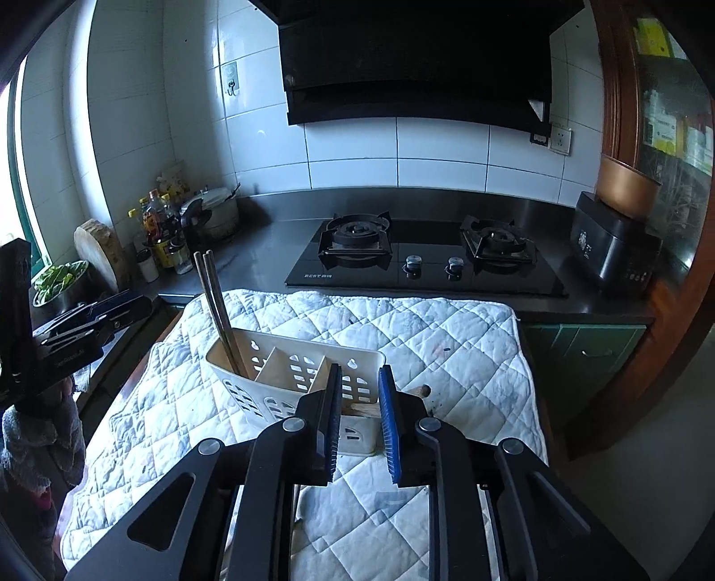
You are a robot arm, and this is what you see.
Input: What's the as-the-crow-flies distance from pixel column 469, row 506 to pixel column 205, row 305, in mm? Tell me briefly.
Output: Roughly 675 millimetres in a straight line.
Input: What's the as-the-crow-flies distance from pixel column 382, row 255 to pixel column 241, row 254, in mm? Tell me briefly.
Output: Roughly 459 millimetres in a straight line.
Input: What's the as-the-crow-flies distance from pixel column 387, row 239 to pixel column 364, row 443, in mm? Tell me briefly.
Output: Roughly 573 millimetres in a straight line.
